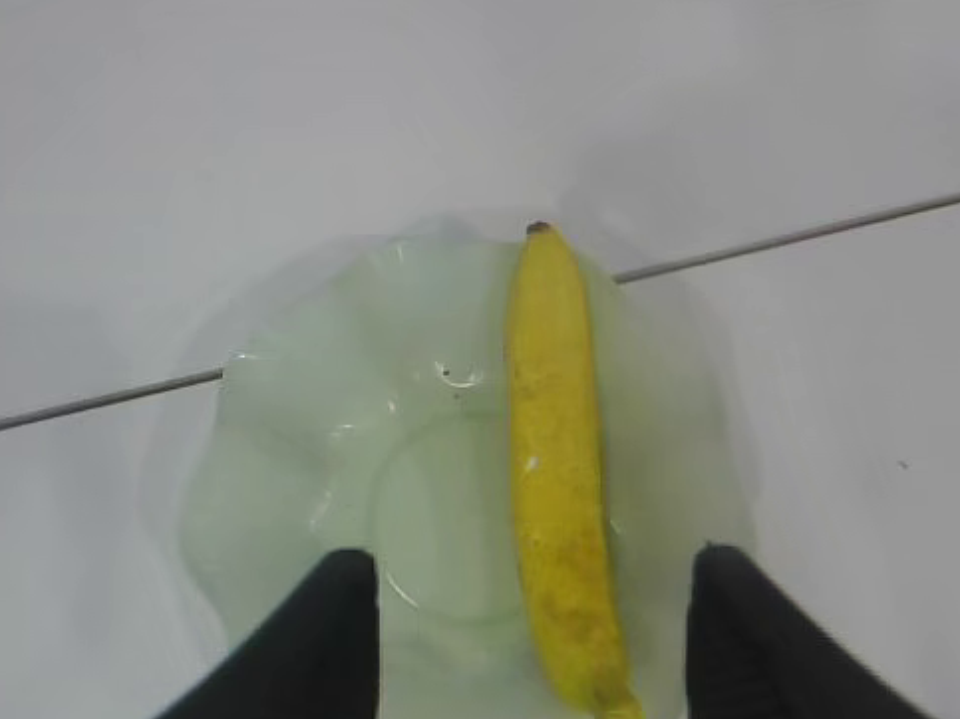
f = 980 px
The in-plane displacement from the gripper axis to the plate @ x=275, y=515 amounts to 10.2 centimeters to the left and 12.9 centimeters down.
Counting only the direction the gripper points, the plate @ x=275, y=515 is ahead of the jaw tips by 24.7 centimeters.
